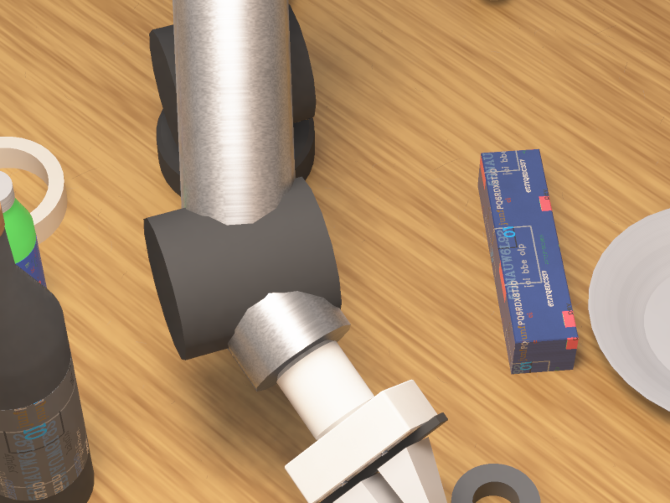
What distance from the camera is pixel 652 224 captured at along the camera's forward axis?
1.42 metres

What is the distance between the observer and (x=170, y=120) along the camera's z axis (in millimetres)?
1425

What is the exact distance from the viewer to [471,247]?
1431mm

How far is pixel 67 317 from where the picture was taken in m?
1.39

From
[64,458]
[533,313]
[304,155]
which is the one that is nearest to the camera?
[64,458]

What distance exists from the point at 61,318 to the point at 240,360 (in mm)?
113

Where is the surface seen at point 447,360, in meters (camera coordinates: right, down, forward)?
(0.082, 0.079, 1.367)

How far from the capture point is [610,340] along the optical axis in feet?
4.44

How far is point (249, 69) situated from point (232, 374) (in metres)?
0.29

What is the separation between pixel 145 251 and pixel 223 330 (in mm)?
287

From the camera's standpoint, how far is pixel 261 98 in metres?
1.16

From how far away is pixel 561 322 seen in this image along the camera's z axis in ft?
4.39

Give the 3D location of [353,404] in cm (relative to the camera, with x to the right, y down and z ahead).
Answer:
(1.1, 9.4, 115.2)

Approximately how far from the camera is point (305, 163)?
57.07 inches

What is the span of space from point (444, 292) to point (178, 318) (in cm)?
31.2

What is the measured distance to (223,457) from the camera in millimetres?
1317

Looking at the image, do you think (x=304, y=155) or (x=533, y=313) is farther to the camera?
(x=304, y=155)

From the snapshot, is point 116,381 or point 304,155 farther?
point 304,155

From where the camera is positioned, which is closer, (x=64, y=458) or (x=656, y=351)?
(x=64, y=458)

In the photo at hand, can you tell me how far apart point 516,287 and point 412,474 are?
0.26 metres

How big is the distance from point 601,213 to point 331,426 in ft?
1.28

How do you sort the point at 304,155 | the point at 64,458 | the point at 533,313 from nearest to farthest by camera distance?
the point at 64,458 < the point at 533,313 < the point at 304,155

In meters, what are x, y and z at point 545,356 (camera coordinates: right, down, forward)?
(0.151, 0.075, 1.345)
